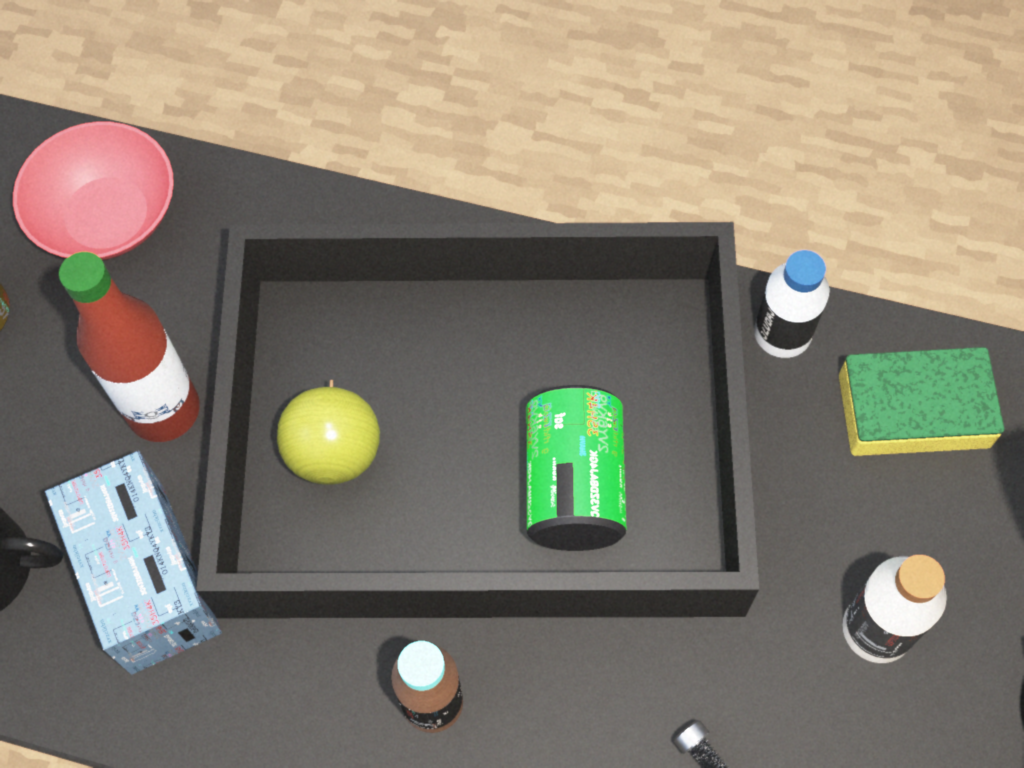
**Question:** Next: the sponge at (x=920, y=401) or the surface at (x=559, y=209), which is closer to the camera?
**Answer:** sponge at (x=920, y=401)

**Question:** depth of the surface at (x=165, y=556)
Report lengths in inches. Leave out the unit.
**Answer:** 41.2

**Question:** Relative to the surface at (x=762, y=635), how far back does the surface at (x=78, y=99) sit? Report lengths in inches. Leave out the unit.
**Answer:** 37.5

